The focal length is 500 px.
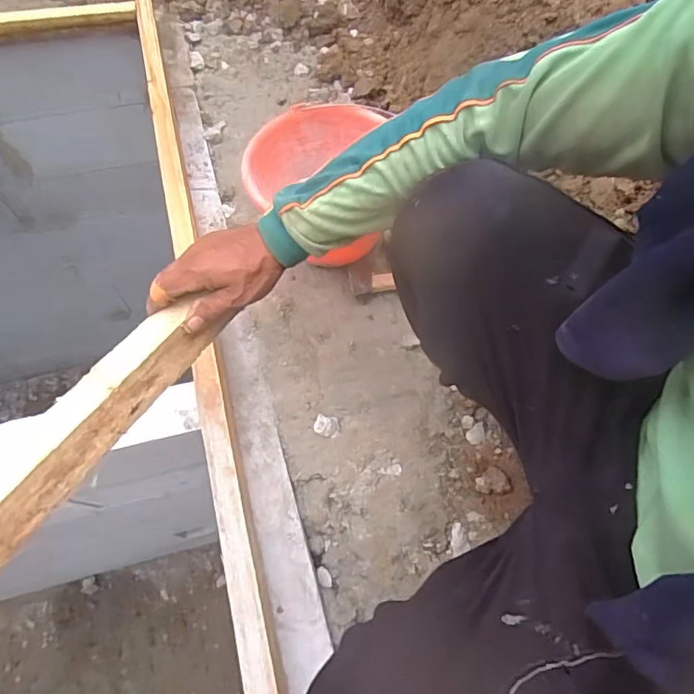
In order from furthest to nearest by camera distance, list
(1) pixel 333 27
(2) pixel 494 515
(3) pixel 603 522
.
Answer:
(1) pixel 333 27 > (2) pixel 494 515 > (3) pixel 603 522

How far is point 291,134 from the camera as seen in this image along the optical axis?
759mm

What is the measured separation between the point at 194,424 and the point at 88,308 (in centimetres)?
141.2

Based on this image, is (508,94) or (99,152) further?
(99,152)

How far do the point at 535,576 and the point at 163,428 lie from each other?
53.2 centimetres

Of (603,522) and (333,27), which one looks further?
(333,27)

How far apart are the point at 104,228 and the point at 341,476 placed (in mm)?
1255

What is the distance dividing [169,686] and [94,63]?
199.6 cm

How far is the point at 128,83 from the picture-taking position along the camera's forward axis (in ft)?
3.770

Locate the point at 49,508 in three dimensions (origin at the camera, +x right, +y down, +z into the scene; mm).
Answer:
(-251, 134, 442)

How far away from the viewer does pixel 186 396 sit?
75.3 cm

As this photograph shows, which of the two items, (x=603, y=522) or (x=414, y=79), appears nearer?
(x=603, y=522)

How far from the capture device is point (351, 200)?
456 mm

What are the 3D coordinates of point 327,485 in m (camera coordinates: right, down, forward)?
(-0.026, 0.187, 0.711)

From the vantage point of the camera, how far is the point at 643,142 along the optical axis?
0.309 m

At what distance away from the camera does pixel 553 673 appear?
315mm

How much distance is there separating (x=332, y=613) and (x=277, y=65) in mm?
998

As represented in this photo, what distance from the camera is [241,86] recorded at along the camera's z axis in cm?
99.4

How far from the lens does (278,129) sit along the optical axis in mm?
738

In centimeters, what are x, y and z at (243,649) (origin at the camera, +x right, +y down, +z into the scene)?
(-11.2, 32.3, 57.5)

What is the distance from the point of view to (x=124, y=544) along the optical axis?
1.995m

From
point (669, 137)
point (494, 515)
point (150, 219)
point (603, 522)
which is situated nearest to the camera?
point (669, 137)

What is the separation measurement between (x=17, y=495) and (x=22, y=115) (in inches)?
44.55
